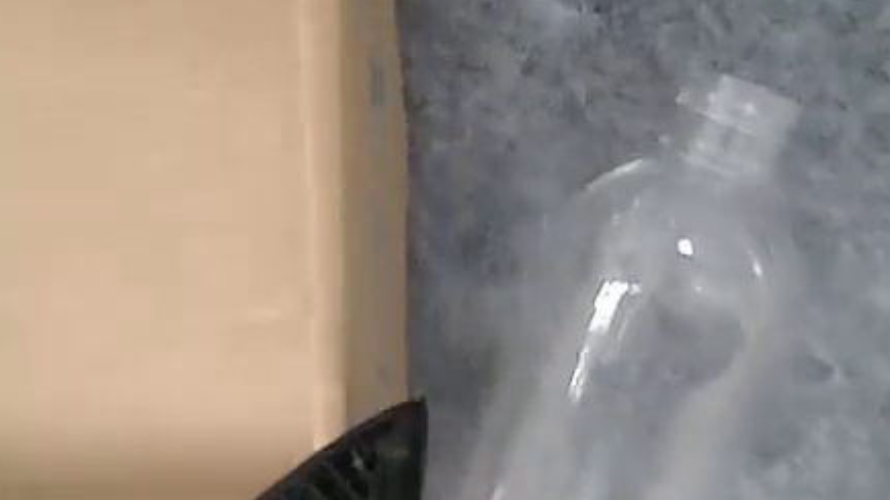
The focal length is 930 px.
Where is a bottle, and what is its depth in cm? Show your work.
Position in the image: (659, 292)
Endpoints: (493, 408), (706, 482)
Apparent span = √((706 − 493)² + (482 − 408)²) = 225 px
Physical span ≈ 4.4 cm
Depth = focal length × physical span / apparent span = 930 × 4.4 / 225 = 18.2 cm
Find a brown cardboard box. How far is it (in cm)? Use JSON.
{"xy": [130, 142], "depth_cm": 19.3}
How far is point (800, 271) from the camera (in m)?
0.17
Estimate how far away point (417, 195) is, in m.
0.18
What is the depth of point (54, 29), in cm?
19.0
